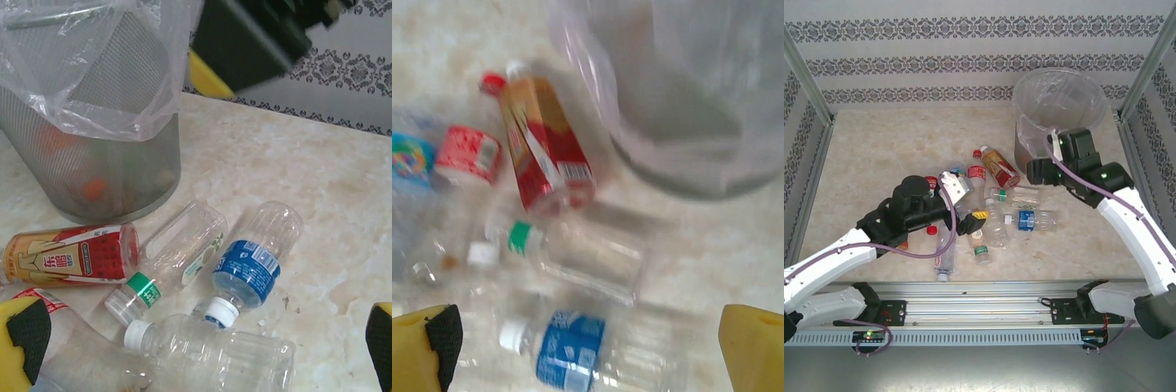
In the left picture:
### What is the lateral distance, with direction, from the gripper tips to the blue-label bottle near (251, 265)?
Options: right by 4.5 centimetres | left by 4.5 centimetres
right by 4.5 centimetres

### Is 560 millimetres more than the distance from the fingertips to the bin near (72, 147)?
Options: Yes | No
Yes

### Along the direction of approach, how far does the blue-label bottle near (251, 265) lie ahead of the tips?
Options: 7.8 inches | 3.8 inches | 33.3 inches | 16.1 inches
7.8 inches

